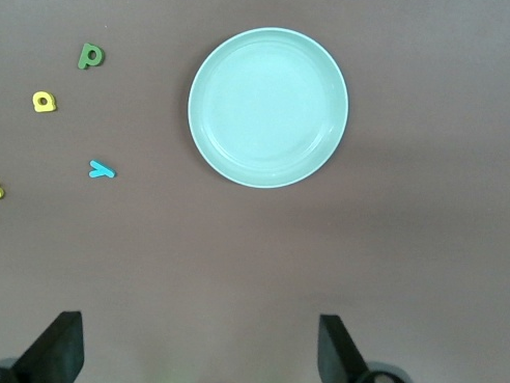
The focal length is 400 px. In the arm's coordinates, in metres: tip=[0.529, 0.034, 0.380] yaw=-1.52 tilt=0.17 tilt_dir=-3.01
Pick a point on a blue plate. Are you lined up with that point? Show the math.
Blue plate: at (267, 98)
Spot straight below the gripper: (215, 141)
Error right in the image: about 0.069 m
Error up in the image: about 0.055 m
Image right, in the arm's axes = (cos(yaw), sin(yaw)) = (cos(-1.52), sin(-1.52)) = (0.051, -0.999)
Image up, in the arm's axes = (-sin(yaw), cos(yaw)) = (0.999, 0.051)
Move = error right * image right + error up * image up = 0.069 * (0.051, -0.999) + 0.055 * (0.999, 0.051) = (0.058, -0.066) m
Target = tip + move = (0.529, 0.034) + (0.058, -0.066) = (0.587, -0.032) m
Distance to move = sqrt(0.058^2 + (-0.066)^2) = 0.088 m
Lined up (within 0.02 m)? 0.088 >= 0.02, so no
